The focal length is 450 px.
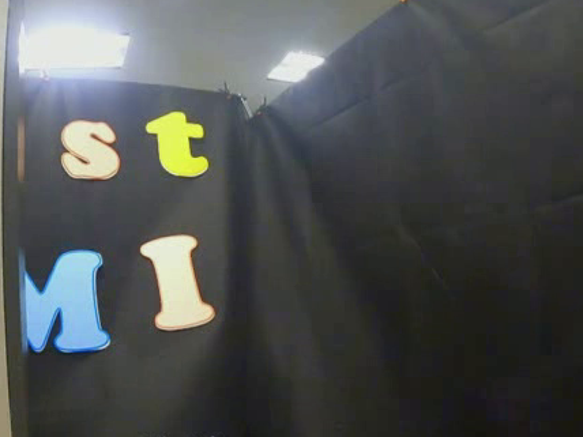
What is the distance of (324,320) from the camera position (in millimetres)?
996

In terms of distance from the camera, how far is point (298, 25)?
282.6 centimetres

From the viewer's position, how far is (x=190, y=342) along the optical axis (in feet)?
3.342

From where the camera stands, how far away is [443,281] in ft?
2.568

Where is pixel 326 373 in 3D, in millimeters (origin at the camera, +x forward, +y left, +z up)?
(933, -100, -375)

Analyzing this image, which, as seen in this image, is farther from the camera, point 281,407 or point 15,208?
point 281,407

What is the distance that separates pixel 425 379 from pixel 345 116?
0.680m

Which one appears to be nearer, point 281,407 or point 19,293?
point 19,293

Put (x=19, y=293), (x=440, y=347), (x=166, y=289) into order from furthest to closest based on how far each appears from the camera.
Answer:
(x=166, y=289)
(x=440, y=347)
(x=19, y=293)

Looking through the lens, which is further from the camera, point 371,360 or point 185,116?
point 185,116

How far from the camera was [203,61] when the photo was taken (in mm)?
3066

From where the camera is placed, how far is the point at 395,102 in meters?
0.934

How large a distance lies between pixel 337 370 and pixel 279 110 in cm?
84.8

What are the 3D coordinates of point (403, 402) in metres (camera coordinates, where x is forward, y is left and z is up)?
(0.771, -0.253, -0.366)

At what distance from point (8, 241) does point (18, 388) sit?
15.8 centimetres

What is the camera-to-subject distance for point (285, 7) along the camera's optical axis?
103.92 inches

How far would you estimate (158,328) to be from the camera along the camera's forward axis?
3.270ft

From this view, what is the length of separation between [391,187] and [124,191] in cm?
69.6

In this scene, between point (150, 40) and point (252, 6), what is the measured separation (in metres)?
0.764

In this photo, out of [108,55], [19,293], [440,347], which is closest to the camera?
[19,293]

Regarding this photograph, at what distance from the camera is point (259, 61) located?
3.188 m

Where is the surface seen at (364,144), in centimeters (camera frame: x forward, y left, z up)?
(101.2, -18.3, 19.1)

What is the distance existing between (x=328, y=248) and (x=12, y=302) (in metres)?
0.804
